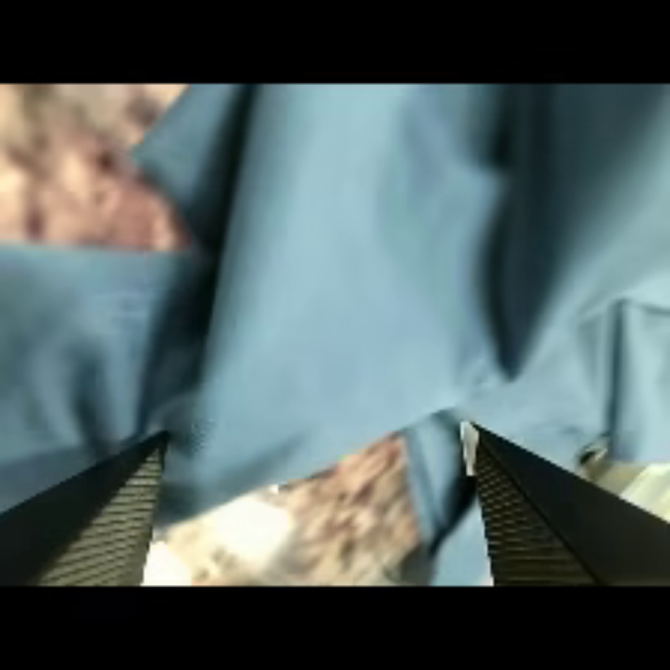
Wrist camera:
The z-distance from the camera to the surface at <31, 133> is 16.7 centimetres.
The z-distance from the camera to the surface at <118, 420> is 19.6 centimetres.
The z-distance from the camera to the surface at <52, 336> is 17.7 centimetres.
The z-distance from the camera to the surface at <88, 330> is 18.2 centimetres.
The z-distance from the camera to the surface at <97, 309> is 18.2 centimetres.
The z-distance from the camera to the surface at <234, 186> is 19.9 centimetres.
